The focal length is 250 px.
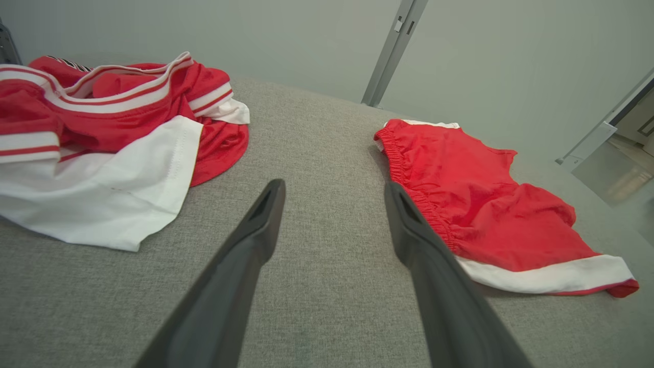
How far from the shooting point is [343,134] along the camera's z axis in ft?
1.090

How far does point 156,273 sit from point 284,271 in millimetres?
83

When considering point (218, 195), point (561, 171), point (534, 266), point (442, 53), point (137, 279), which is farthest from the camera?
point (442, 53)

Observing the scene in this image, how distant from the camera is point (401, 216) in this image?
81 mm

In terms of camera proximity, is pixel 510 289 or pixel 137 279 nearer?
pixel 137 279

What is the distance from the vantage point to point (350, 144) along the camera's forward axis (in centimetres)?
31.9

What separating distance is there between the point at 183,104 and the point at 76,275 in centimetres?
15.0

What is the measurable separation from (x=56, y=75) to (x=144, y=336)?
8.67 inches

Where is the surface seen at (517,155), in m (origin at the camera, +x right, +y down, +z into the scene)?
(0.396, -0.043, 0.503)

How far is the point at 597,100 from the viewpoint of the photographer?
0.879 m

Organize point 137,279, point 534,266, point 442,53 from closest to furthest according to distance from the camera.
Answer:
point 137,279
point 534,266
point 442,53

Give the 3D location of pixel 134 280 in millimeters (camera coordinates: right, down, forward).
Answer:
(-119, 65, 148)

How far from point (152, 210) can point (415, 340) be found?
8.31 inches

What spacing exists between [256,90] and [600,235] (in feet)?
1.880

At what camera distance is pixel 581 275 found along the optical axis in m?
0.257

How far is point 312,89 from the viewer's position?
0.732 metres

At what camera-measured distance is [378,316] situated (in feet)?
0.590

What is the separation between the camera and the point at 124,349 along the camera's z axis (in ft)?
0.417

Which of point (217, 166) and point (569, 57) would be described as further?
point (569, 57)

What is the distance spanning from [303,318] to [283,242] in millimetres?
56

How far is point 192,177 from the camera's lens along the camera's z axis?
205mm

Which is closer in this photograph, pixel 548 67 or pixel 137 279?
pixel 137 279

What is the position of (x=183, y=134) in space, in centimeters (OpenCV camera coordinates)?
(-11.7, -3.4, 20.0)
